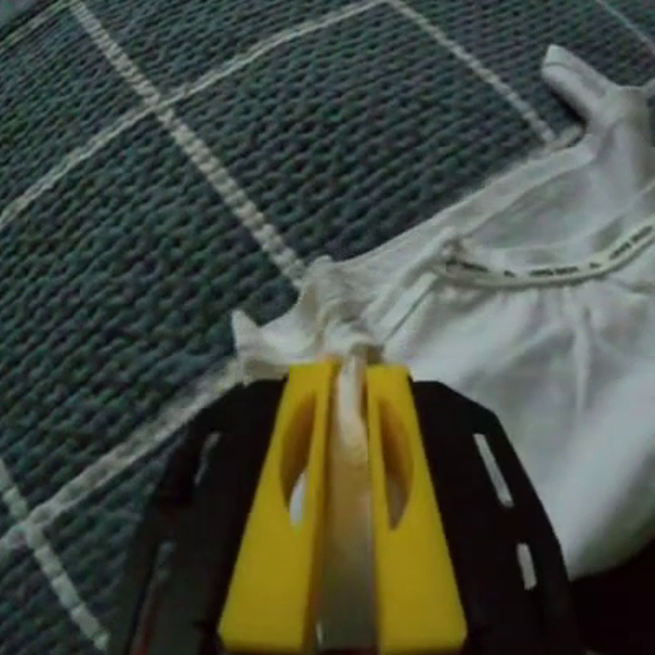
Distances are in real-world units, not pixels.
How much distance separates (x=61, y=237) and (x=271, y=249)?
11.8 centimetres

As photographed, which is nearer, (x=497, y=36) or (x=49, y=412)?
(x=49, y=412)

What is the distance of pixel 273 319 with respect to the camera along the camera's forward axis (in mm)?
215

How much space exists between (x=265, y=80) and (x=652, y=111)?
0.277 meters

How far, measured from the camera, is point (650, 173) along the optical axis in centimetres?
24.6

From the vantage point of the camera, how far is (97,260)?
223 millimetres

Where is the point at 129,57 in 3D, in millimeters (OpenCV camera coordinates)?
(-129, -177, 259)

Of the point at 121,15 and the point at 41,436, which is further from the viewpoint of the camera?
the point at 121,15

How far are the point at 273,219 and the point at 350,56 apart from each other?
0.128 metres

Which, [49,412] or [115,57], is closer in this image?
[49,412]

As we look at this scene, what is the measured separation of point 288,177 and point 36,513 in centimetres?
21.5

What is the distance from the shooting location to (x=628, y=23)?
301mm

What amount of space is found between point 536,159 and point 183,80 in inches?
8.59

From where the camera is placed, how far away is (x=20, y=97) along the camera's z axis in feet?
0.833

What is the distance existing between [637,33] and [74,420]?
0.501 m

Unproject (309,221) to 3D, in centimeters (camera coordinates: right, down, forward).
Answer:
(-0.9, -5.4, 23.2)

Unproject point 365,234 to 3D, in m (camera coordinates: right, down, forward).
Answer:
(0.019, -0.047, 0.231)

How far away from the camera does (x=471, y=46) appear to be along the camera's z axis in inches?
10.85

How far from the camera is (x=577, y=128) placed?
261mm

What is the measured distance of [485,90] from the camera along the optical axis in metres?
0.262

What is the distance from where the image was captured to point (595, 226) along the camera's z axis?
24.1 centimetres
